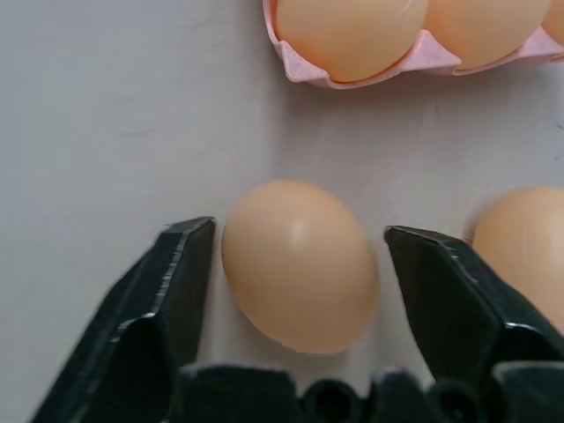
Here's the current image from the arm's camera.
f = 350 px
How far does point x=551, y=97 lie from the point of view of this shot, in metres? 0.150
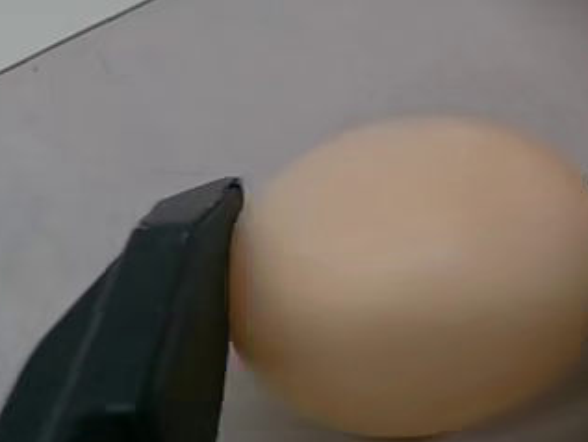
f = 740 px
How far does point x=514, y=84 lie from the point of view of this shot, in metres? 0.131
